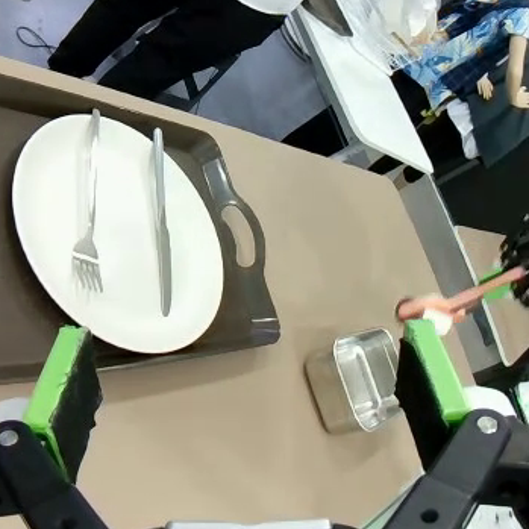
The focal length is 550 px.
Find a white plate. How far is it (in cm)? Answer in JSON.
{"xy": [122, 314], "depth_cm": 48.4}
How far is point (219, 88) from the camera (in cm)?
248.7
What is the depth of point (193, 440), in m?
0.485
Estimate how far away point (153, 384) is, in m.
0.487
